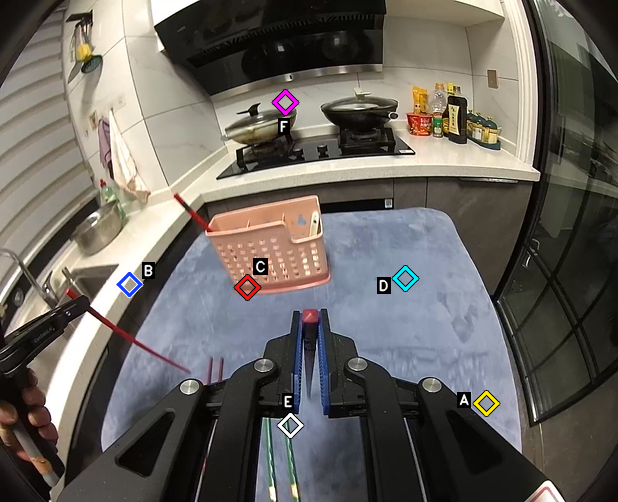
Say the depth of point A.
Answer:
Roughly 21.2 centimeters from the viewpoint.
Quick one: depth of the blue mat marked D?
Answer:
That's 40.9 centimeters.
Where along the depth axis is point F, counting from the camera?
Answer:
Looks like 105.8 centimeters.
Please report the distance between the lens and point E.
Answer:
I'd estimate 25.8 centimeters.
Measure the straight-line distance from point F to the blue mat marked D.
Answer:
About 111.5 centimeters apart.
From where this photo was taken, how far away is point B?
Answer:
Around 46.5 centimeters.
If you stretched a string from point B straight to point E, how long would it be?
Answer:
49.4 centimeters
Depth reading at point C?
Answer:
That's 44.5 centimeters.
